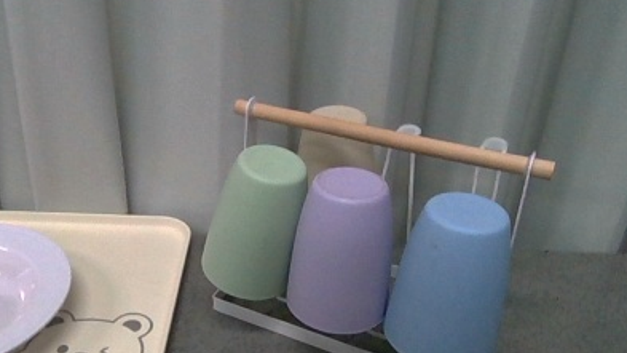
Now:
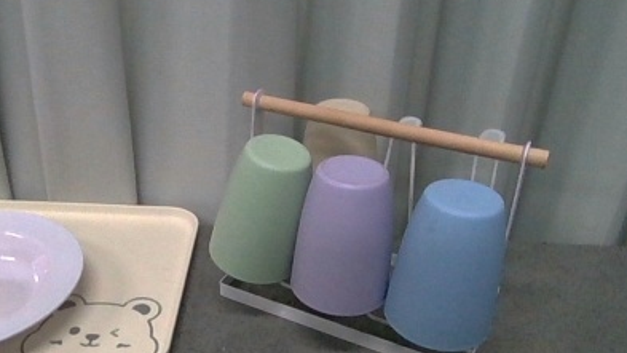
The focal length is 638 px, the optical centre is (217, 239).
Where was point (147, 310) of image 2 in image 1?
[138, 327]
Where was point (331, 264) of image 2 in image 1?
[328, 281]
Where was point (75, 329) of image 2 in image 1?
[63, 348]
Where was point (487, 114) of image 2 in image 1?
[487, 119]
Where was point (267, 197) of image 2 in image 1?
[261, 211]
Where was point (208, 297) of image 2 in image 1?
[201, 312]
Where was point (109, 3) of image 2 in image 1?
[95, 8]
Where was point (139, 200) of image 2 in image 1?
[129, 209]
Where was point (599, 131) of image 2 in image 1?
[601, 136]
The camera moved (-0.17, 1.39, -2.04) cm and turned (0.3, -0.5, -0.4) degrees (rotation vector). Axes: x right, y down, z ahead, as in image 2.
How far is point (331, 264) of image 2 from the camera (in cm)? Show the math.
Match in image 1: (328, 281)
Lens distortion: small
Corrected for the turn = (328, 281) rotated by (-0.3, 0.5, 0.4) degrees = (333, 285)
Shift in y = 285 − 264 = 21 px
Pixels from centre = 285 − 239 = 46 px
Depth = (focal length × move down − pixels from centre × move ahead) ÷ shift = (638 × 1.39 − 46 × (-2.04)) ÷ 21 = (886.82 − (-93.84)) ÷ 21 = 980.66 ÷ 21 = 46.7 cm
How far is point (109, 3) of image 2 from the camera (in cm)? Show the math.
Match in image 1: (95, 8)
Lens distortion: small
Corrected for the turn = (95, 8) rotated by (-0.3, 0.5, 0.4) degrees = (103, 11)
Shift in y = 11 − 3 = 8 px, too small to triangulate
Estimated depth ≈ 60.0 cm
